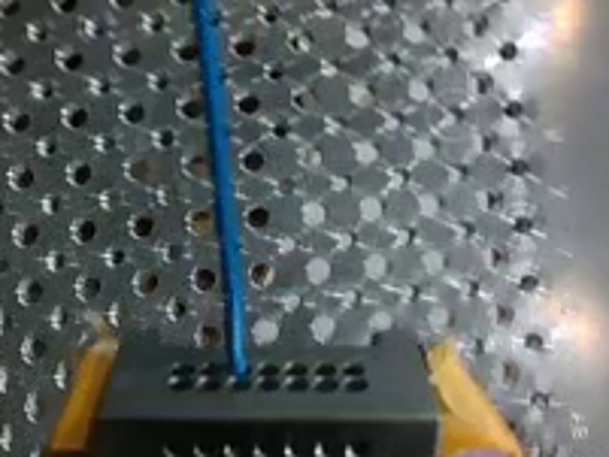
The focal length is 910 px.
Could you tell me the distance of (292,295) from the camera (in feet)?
1.022

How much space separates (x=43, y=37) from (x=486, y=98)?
0.155 metres

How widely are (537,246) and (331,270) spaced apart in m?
0.070

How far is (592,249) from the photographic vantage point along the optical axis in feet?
1.041

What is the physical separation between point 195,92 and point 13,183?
0.230 feet

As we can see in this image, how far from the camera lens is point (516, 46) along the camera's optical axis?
1.049 ft

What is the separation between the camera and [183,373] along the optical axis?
111 mm

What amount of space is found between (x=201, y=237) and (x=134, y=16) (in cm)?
8.0

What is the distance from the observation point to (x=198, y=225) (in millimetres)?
313

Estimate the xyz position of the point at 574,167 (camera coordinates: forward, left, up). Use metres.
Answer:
(0.318, -0.092, 0.021)

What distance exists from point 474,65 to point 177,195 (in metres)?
0.111

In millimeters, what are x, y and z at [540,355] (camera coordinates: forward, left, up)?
(315, -80, -43)

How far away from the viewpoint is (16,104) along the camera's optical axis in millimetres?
310

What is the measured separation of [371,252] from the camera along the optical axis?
31.4 centimetres

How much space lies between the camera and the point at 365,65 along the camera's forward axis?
317mm

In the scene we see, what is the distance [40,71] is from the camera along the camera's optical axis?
1.022 ft

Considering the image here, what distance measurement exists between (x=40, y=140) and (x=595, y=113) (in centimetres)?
19.0

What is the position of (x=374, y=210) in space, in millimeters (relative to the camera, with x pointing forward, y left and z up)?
(316, -24, 6)
